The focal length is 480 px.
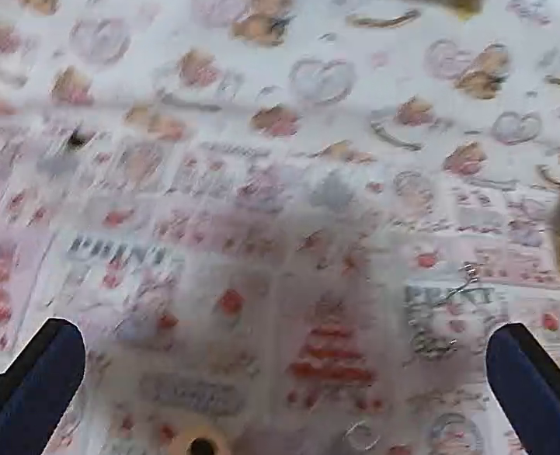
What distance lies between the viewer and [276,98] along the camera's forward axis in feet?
0.899

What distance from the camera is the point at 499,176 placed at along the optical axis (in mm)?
317

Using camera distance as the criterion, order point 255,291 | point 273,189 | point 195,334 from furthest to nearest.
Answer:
point 273,189, point 255,291, point 195,334

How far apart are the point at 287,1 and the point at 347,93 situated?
66 millimetres

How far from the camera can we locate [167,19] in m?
0.239

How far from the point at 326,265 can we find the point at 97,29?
0.612ft

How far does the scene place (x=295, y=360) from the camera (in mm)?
212

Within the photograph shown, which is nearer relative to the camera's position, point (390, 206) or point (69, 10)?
point (69, 10)

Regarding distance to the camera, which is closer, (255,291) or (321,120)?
(255,291)

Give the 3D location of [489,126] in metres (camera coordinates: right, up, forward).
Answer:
(0.135, 0.063, 0.281)

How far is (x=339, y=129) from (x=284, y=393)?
6.55 inches

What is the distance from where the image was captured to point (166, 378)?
0.644 ft

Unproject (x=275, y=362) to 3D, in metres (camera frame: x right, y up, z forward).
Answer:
(-0.002, -0.061, 0.210)

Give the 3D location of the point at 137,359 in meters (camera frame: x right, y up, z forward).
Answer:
(-0.063, -0.059, 0.200)

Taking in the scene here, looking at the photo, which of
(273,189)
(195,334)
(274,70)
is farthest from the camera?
(273,189)

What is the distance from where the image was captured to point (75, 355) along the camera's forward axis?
0.103 metres

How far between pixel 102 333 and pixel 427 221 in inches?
7.65

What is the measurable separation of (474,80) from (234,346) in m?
0.200

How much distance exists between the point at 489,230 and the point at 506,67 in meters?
0.102

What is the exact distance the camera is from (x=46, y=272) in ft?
0.727

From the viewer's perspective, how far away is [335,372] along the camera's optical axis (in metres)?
0.211

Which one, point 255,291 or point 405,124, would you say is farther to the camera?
point 405,124

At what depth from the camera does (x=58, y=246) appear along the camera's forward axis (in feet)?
0.766
